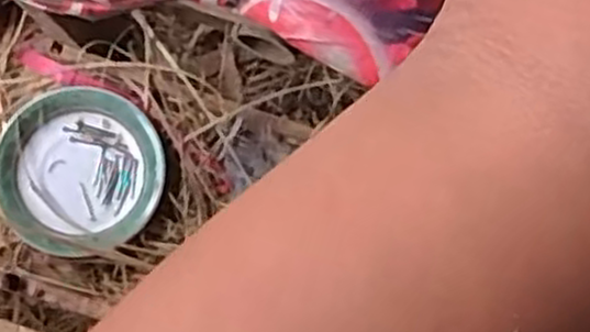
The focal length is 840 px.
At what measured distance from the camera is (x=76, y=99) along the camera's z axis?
0.68 meters

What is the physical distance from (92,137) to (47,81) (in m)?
0.07

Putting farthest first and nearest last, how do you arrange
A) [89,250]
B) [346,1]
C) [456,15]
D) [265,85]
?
1. [265,85]
2. [89,250]
3. [346,1]
4. [456,15]

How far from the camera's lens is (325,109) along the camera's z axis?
0.70 meters

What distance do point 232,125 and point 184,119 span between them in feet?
0.13

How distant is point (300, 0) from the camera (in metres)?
0.47

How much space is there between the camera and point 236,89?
717mm

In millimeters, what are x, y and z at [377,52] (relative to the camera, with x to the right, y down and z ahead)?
(45, -62, 456)

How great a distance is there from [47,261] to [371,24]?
356 mm

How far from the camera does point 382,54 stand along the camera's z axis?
1.493 feet

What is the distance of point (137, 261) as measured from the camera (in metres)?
0.67

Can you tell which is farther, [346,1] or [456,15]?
[346,1]

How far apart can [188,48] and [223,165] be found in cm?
12.5

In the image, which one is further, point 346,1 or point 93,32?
point 93,32

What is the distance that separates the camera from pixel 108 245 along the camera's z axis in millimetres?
664

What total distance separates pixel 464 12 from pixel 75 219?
0.56 meters

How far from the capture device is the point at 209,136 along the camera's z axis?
2.254 feet

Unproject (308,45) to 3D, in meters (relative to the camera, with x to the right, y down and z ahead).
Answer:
(0.007, -0.068, 0.471)

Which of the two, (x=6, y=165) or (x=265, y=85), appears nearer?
(x=6, y=165)

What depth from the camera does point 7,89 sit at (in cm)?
70.3

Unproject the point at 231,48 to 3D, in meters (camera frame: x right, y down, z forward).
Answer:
(-0.056, -0.102, 0.728)

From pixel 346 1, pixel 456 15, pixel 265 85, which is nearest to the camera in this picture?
pixel 456 15

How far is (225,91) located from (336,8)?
0.25 m
